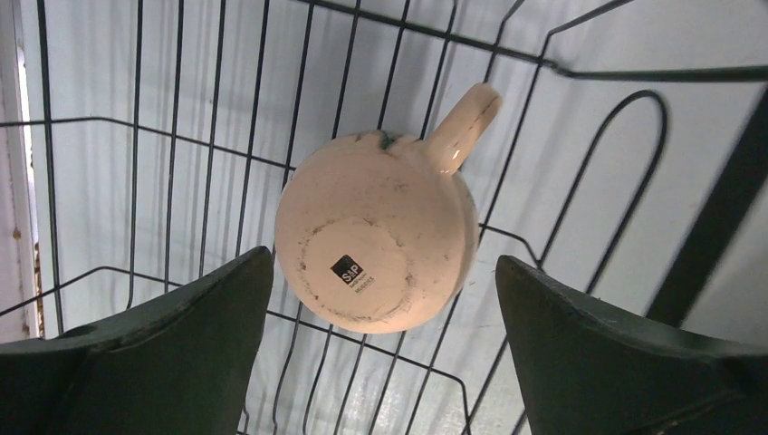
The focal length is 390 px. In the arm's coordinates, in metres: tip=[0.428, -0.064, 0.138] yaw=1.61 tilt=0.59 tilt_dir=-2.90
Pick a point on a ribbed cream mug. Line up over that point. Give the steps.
Ribbed cream mug: pixel (377, 222)
Where the gripper would land: (408, 191)
Error right in the picture ≈ -0.003 m
Error up in the picture ≈ 0.014 m (measured parallel to the ground, though from here the point appears below the landing spot)
Picture right, in the arm's axes = (cos(yaw), sin(yaw)) = (cos(1.61), sin(1.61)) = (-0.039, 0.999)
Picture up, in the arm's axes = (-sin(yaw), cos(yaw)) = (-0.999, -0.039)
Move = error right × picture right + error up × picture up = -0.003 × (-0.039, 0.999) + 0.014 × (-0.999, -0.039) = (-0.014, -0.004) m
Target = tip + move = (0.428, -0.064) + (-0.014, -0.004) = (0.414, -0.068) m
Distance to move = √((-0.014)² + (-0.004)²) = 0.015 m
Lined up before moving (within 0.02 m)? 0.015 < 0.02, so yes
